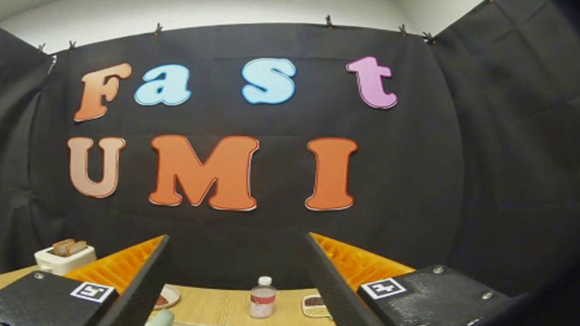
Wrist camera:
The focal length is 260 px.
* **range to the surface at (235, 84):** 80.8 centimetres
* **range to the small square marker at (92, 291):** 5.9 centimetres
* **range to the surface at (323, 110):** 82.6 centimetres
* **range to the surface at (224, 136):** 78.6 centimetres
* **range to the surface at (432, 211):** 83.7 centimetres
